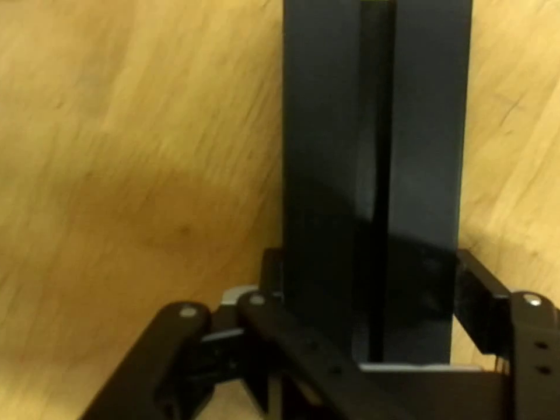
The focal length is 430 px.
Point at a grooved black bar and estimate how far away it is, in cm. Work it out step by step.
Pixel: (432, 21)
Endpoints: (390, 179), (460, 182)
Apparent span = sqrt((460 - 390)^2 + (182 - 179)^2) = 70 px
Physical span: about 2.5 cm
Distance = focal length * physical span / apparent span = 430 * 2.5 / 70 = 15.4 cm
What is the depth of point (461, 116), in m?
0.148
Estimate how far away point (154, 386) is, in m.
0.087
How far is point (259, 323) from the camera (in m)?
0.109
